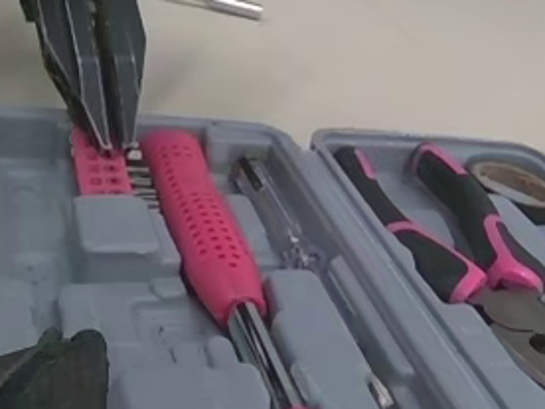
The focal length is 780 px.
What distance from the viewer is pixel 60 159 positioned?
0.274 metres

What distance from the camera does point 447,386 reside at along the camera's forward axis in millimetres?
194

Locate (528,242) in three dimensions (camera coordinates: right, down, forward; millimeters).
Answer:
(90, 13, 270)

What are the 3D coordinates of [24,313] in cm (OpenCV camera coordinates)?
(-6.3, 2.8, 19.9)

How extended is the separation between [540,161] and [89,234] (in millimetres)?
222

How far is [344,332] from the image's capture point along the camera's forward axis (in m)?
0.209

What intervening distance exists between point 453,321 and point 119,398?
100mm

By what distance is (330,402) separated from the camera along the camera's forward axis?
0.185 m

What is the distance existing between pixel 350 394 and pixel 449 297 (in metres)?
0.062

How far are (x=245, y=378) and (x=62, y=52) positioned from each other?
0.144 metres

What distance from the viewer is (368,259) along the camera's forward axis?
0.781 ft

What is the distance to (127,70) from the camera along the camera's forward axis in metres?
0.283

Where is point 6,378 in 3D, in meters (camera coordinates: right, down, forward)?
(-0.025, 0.017, 0.075)

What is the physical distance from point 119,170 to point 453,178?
0.125 m

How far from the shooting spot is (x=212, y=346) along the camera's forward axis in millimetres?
198

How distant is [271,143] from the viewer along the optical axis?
0.298 metres

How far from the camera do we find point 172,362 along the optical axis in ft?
0.629

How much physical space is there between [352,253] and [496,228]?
62 millimetres
